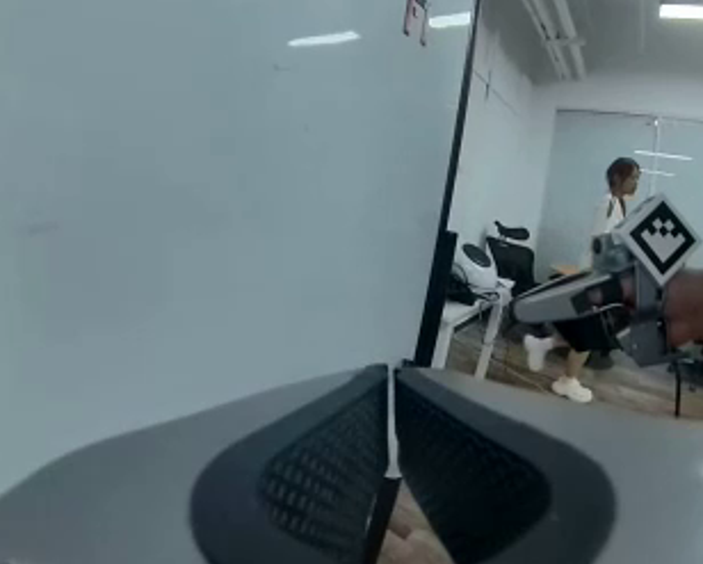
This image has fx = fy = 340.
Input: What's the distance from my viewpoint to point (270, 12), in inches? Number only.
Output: 7.6
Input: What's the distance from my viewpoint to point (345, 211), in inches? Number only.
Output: 12.6
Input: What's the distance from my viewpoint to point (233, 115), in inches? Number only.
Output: 8.2
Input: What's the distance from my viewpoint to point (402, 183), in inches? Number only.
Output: 14.7
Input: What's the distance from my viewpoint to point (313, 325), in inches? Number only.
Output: 13.3
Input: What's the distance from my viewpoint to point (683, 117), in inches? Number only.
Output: 83.7
